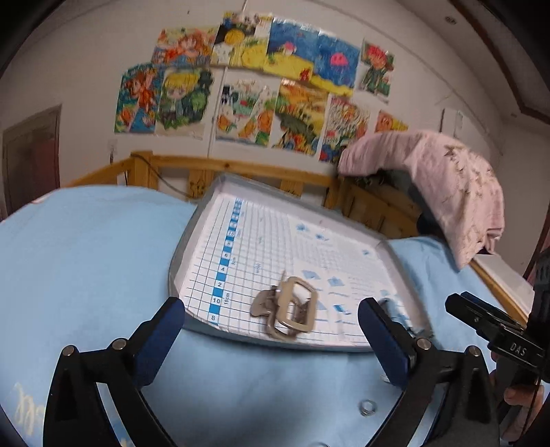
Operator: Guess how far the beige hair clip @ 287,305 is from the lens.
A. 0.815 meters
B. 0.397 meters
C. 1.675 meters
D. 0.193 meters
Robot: D. 0.193 meters
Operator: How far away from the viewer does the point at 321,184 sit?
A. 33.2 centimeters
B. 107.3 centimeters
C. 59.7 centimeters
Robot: B. 107.3 centimeters
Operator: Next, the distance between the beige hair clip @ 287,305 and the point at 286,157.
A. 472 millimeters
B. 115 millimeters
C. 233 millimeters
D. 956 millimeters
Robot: D. 956 millimeters
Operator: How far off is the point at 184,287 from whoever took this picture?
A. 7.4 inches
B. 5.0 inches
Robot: A. 7.4 inches
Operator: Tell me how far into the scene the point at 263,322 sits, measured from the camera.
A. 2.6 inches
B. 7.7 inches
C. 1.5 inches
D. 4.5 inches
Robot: B. 7.7 inches
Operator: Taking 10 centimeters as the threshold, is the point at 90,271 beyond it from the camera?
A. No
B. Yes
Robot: B. Yes
